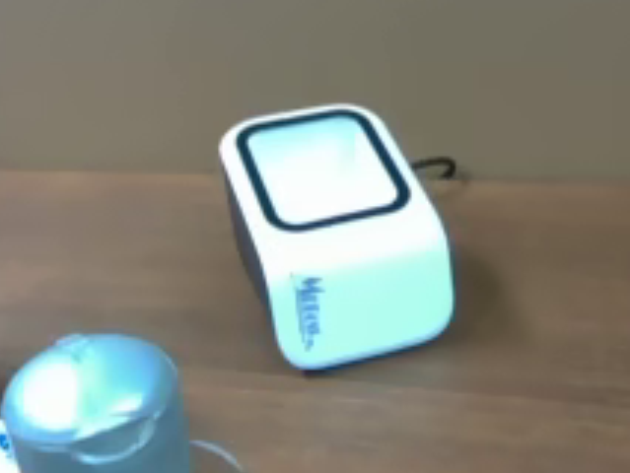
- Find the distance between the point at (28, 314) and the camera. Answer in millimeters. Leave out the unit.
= 533
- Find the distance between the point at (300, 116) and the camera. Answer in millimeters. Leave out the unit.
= 510
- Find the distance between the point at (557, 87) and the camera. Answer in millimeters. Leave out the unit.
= 594
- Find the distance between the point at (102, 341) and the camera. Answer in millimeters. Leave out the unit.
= 182
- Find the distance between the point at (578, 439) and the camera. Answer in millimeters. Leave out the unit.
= 395
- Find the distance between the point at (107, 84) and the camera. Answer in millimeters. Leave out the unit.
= 681
